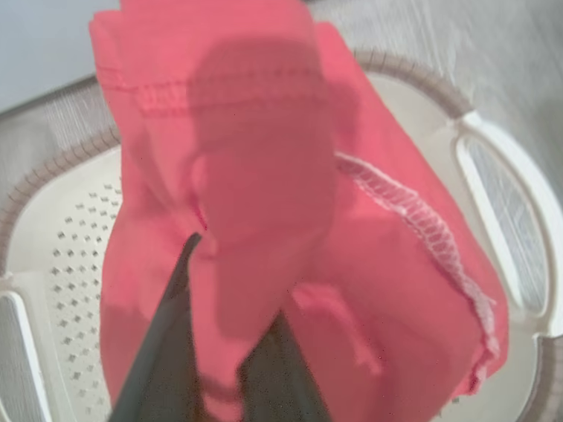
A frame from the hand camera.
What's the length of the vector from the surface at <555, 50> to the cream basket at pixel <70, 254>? 50.8 centimeters.
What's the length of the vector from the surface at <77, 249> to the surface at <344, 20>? 34.5 centimeters.
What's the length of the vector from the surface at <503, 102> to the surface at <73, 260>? 43.5 centimeters.
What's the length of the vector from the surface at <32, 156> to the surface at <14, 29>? 21.8 centimeters.
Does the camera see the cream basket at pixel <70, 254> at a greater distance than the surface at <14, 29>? Yep.
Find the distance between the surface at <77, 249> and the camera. 28.6 centimeters.
